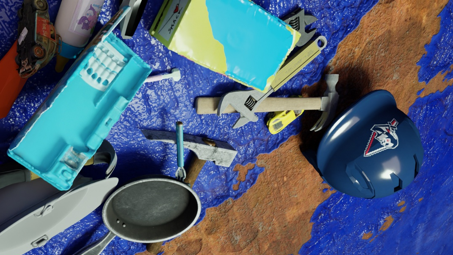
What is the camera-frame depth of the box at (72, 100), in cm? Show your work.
Edges: (128, 8), (16, 161)
Actual size across the view ≈ 24.9 cm
Size in pixels = √((128 − 16)² + (161 − 8)²) = 190 px
Focal length ≈ 390 px
Depth = focal length × actual size ÷ size in pixels = 390 × 24.9 ÷ 190 = 51.1 cm
